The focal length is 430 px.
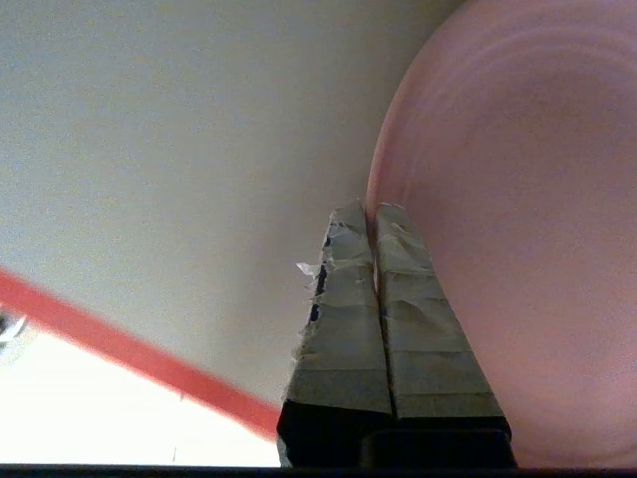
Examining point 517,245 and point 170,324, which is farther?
point 517,245

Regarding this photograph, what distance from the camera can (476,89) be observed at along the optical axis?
15.4cm

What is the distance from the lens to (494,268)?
0.552 feet

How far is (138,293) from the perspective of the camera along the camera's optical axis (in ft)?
0.411

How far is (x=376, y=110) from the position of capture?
138 mm

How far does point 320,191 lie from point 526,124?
0.292 feet

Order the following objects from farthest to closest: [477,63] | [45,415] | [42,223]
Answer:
[45,415]
[477,63]
[42,223]

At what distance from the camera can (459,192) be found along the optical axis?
162mm

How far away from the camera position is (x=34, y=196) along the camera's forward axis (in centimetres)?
12.0

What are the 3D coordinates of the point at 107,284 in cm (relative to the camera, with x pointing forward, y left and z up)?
(12.4, 6.0, -1.3)

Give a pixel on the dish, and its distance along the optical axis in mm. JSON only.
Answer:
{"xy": [572, 233], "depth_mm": 172}

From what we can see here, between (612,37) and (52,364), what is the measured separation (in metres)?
0.629

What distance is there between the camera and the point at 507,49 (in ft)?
0.499

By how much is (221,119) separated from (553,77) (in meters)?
0.124

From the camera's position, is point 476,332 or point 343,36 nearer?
point 343,36

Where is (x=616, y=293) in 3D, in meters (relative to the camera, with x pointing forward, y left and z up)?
(0.174, -0.124, -0.023)

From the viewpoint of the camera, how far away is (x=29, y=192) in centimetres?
12.0

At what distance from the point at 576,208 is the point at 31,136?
19.2cm
